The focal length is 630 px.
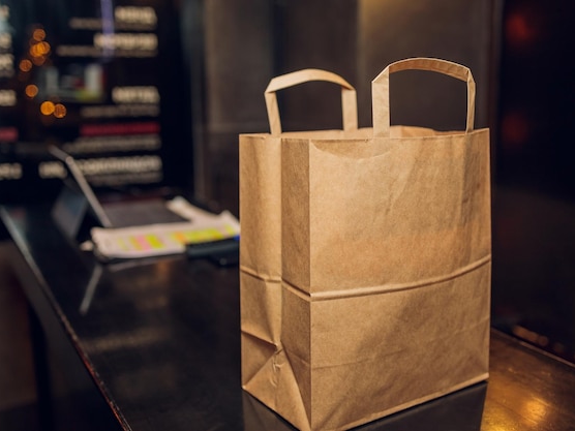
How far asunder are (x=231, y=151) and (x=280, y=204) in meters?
2.54

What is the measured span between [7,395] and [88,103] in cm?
133

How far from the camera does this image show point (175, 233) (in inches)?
66.0

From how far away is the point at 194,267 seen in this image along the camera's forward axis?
1.42 meters

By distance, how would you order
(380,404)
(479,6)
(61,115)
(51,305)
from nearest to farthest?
(380,404) → (51,305) → (479,6) → (61,115)

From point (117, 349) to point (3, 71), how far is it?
2198 millimetres

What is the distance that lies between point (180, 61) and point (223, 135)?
43cm

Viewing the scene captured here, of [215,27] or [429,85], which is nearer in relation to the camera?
[429,85]

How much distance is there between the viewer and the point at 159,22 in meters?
3.11

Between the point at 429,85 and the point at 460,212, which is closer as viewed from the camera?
the point at 460,212

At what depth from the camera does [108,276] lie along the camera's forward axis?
4.51ft

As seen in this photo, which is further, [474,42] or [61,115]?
[61,115]

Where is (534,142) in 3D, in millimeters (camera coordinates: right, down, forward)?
(800, -238, 2026)

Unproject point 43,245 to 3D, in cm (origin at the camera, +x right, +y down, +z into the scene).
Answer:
(-64, 8, 168)

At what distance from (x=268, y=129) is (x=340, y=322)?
2.58 meters

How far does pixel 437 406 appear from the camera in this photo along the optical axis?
2.46ft

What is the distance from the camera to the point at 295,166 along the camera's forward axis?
0.66 metres

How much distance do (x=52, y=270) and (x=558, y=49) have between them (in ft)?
5.15

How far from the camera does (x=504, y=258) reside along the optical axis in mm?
2173

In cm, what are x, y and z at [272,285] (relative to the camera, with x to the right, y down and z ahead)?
(-2, 8, 73)

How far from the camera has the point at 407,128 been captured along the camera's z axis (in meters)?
0.87

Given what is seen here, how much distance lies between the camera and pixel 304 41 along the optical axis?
2952 millimetres

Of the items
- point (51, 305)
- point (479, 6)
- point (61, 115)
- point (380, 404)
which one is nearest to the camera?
point (380, 404)
